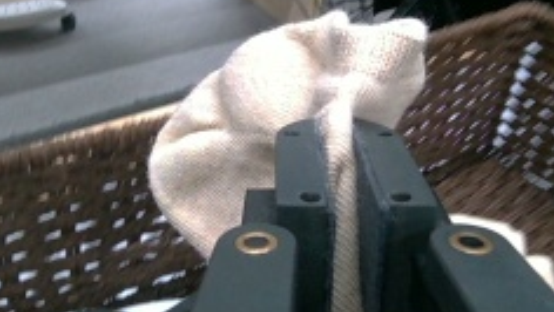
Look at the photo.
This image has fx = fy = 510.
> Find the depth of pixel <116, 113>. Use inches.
56.4 in.
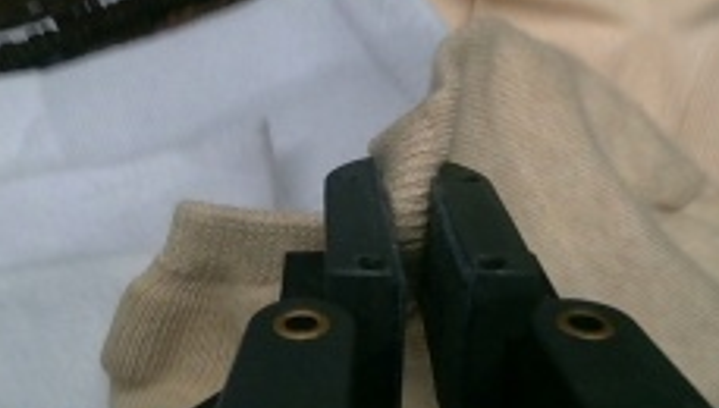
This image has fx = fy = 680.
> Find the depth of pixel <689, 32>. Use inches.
7.0 in.
